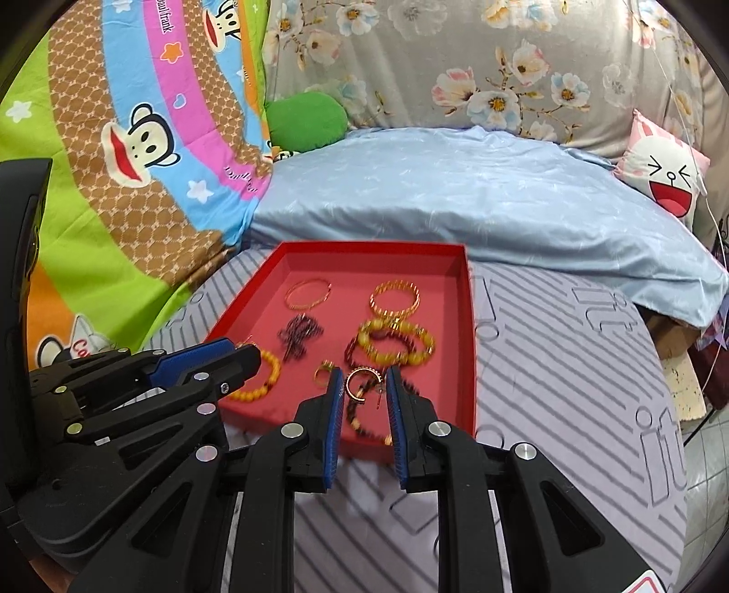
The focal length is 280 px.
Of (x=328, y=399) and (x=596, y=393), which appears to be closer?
(x=328, y=399)

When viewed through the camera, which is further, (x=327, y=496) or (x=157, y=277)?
(x=157, y=277)

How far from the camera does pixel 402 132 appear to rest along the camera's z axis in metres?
0.938

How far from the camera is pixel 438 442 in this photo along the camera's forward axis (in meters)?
0.071

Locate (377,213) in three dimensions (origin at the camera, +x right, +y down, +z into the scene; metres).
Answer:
(0.019, -0.155, 0.449)

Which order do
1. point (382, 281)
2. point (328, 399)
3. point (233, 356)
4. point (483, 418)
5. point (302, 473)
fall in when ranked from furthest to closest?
point (382, 281) → point (483, 418) → point (233, 356) → point (328, 399) → point (302, 473)

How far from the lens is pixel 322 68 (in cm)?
84.1

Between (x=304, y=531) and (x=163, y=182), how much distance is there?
578mm

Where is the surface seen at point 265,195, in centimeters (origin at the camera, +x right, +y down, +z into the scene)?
(-22.3, -24.8, 56.7)

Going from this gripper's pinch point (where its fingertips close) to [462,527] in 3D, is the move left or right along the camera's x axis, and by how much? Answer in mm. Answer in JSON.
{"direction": "right", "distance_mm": 19}

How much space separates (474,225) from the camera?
1.338 feet

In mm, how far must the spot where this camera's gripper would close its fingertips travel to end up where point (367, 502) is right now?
109

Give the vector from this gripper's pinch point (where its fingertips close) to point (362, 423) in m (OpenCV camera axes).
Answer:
(-0.004, 0.057, 0.086)

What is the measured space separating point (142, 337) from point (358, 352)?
1.180 feet

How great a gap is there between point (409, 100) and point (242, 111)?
660 mm

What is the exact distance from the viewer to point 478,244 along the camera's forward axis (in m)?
0.425

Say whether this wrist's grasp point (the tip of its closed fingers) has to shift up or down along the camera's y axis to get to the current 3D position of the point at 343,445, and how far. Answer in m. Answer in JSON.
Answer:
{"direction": "down", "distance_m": 0.054}

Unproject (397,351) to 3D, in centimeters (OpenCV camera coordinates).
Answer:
(3.0, 4.3, 26.7)

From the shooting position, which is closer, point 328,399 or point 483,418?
point 328,399

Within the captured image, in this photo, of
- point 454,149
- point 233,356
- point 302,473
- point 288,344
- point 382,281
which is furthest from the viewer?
point 454,149

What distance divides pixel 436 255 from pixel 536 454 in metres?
0.288

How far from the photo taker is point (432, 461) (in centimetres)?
6.8

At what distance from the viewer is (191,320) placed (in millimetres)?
342

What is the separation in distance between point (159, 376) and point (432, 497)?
0.188 meters

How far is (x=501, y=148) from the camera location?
0.731 meters

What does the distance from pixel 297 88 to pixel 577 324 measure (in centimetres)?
126.4

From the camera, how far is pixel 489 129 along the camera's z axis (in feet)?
2.954
